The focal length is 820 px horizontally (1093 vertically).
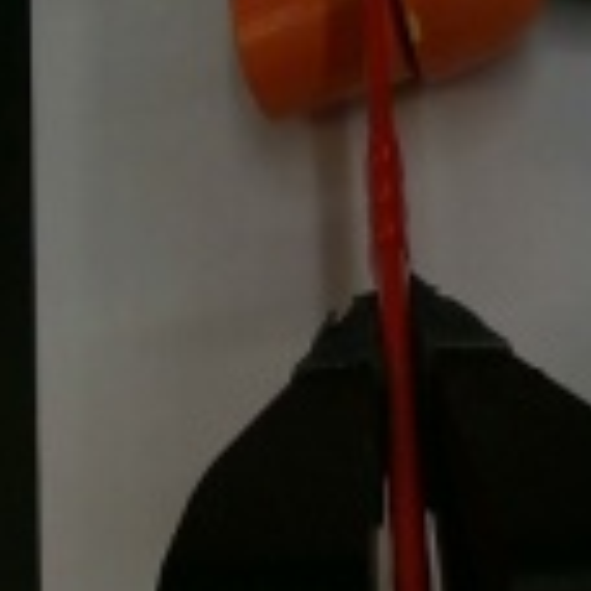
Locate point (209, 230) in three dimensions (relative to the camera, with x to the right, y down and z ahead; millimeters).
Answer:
(-24, -14, 233)

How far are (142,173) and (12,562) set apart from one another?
3.65 inches

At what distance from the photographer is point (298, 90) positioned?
8.12 inches

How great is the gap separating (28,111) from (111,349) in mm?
68

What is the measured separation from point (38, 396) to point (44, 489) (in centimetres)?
2.0

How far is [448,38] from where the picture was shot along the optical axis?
192 millimetres

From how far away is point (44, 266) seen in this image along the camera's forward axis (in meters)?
0.251

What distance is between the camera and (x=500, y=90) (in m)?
0.210

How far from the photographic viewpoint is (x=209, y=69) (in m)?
0.239

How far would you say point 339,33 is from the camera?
0.197m

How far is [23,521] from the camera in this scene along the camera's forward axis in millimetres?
246

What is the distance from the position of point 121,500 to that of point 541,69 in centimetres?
14.4

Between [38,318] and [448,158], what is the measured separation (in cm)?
12.6

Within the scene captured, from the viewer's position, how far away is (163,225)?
0.238 metres

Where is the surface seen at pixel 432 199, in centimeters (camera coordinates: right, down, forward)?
(3.6, -1.9, 21.2)

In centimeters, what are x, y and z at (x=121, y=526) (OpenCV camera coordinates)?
(-4.7, 4.7, 23.1)

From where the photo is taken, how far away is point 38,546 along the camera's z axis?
241 millimetres

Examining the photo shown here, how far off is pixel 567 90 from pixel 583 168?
0.016 metres
